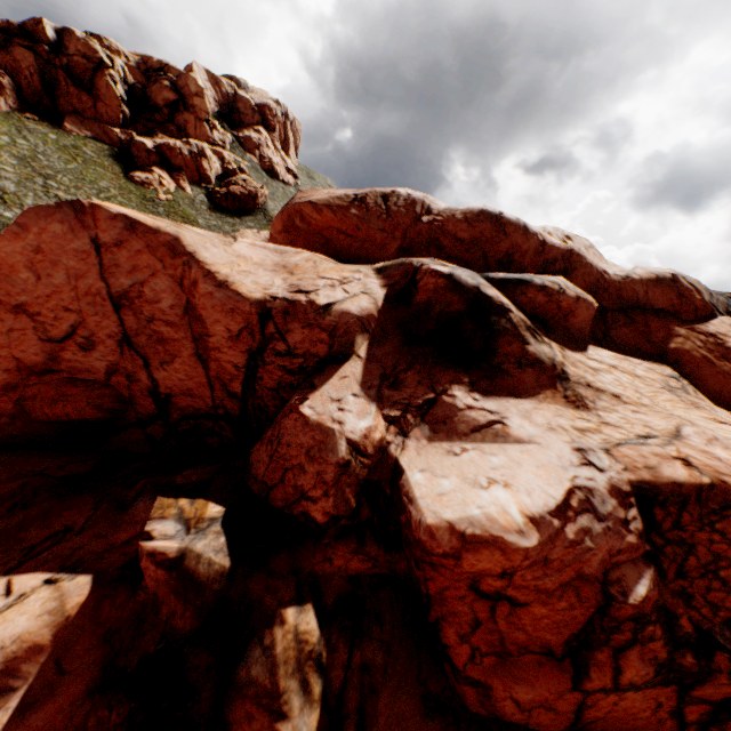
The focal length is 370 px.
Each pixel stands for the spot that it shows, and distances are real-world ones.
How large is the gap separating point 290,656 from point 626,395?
16352 mm

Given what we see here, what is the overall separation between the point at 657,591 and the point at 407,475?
25.2 feet

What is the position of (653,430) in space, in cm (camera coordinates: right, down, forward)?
(1096, 245, 1389)

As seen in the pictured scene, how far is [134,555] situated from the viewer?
40.3 feet

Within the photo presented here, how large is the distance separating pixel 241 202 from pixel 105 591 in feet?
187

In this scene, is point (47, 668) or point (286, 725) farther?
point (47, 668)

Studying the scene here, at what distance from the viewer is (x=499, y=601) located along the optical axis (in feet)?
34.6

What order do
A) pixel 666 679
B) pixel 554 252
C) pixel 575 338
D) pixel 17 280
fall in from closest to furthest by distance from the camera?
pixel 666 679 → pixel 17 280 → pixel 575 338 → pixel 554 252

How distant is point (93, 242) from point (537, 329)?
21.4m

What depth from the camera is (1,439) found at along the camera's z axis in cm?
1662

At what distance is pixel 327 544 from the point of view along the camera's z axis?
39.7 feet

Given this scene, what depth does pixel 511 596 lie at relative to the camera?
10.4 meters

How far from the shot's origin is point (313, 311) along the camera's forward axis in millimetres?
16703

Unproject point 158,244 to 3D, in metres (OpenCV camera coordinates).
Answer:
(-9.76, -5.67, 17.20)

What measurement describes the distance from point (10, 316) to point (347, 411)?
1576 centimetres

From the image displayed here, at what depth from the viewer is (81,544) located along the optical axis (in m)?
12.4

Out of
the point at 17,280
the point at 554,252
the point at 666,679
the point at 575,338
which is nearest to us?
the point at 666,679

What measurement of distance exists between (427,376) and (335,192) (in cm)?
1743

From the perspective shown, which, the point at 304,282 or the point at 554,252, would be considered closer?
the point at 304,282

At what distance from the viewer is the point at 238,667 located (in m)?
9.88

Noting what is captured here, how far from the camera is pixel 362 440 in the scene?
1327 centimetres

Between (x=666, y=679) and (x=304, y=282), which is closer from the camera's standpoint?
(x=666, y=679)

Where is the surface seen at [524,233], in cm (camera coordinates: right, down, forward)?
(970, -803, 2225)
